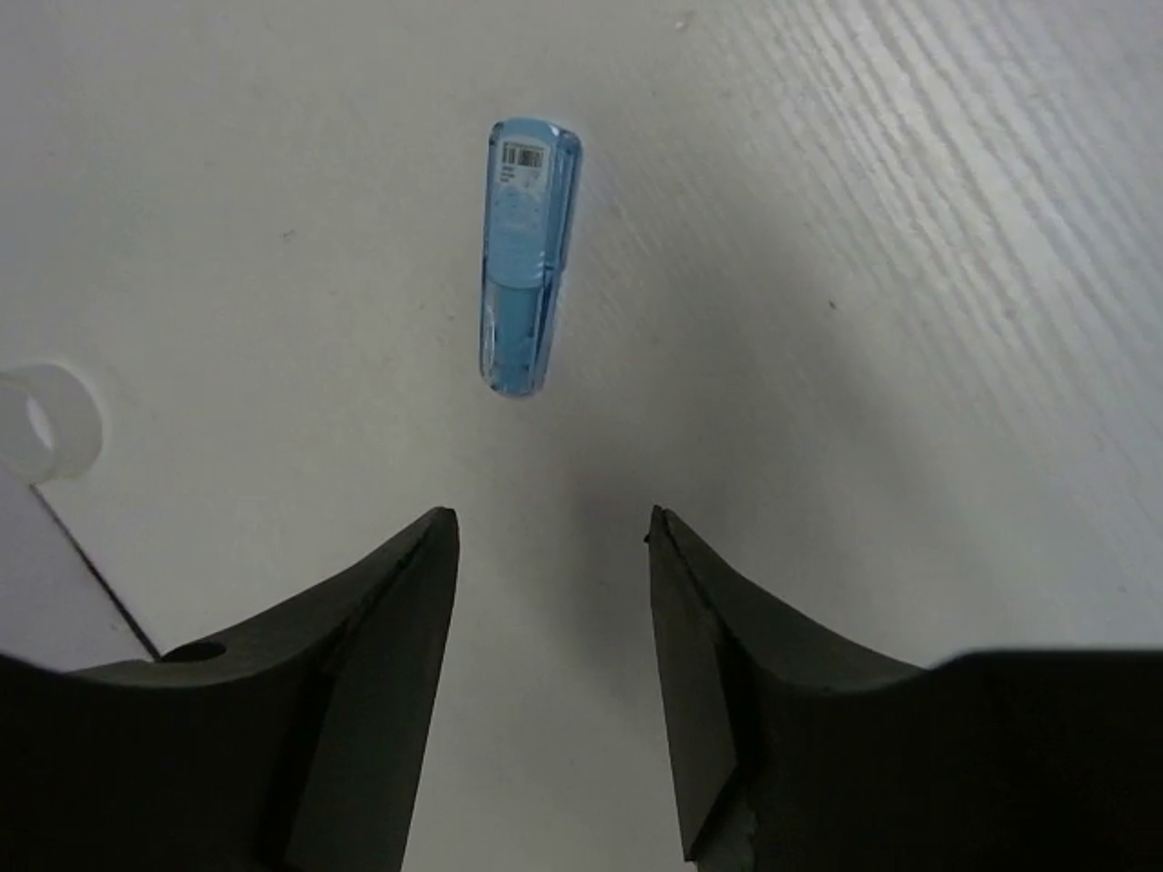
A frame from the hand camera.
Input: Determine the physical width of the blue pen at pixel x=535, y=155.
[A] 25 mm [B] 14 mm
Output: [A] 25 mm
